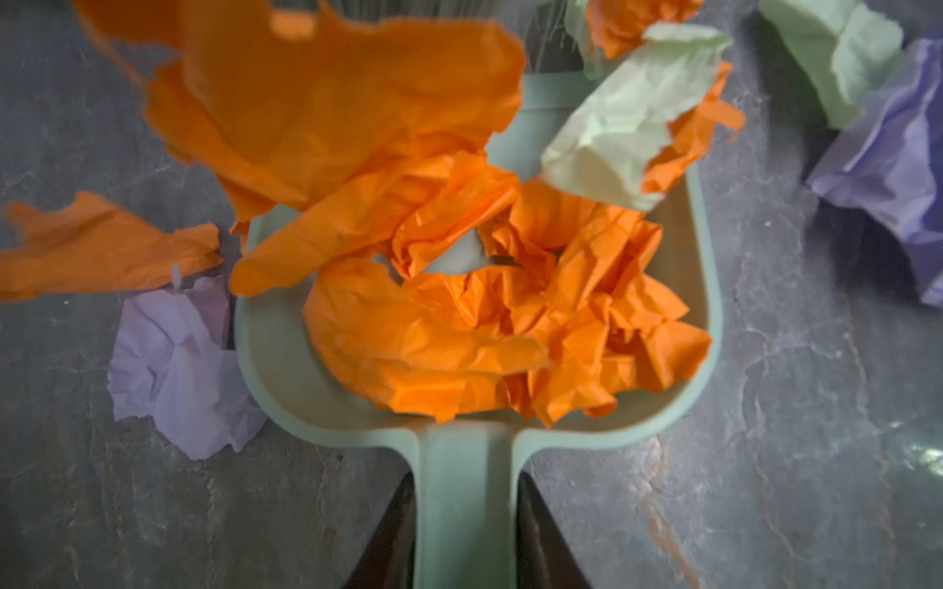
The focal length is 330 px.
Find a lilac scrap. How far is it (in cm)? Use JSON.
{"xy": [175, 377], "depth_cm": 13.5}
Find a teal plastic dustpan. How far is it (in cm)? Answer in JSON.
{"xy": [466, 457], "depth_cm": 8.5}
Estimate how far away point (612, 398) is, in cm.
7.3
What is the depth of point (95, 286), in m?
0.133
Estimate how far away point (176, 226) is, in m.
0.140
